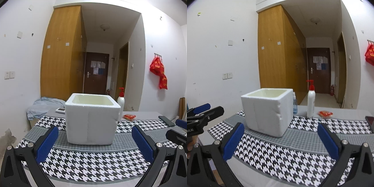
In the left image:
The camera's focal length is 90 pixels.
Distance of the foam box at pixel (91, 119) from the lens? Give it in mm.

about 264 millimetres

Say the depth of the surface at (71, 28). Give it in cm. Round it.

about 125 centimetres

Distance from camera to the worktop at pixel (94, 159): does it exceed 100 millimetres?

yep

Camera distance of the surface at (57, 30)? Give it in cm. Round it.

about 124 centimetres

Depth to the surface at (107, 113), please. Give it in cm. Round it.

about 26 centimetres

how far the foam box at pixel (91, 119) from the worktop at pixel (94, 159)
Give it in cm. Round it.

about 14 centimetres

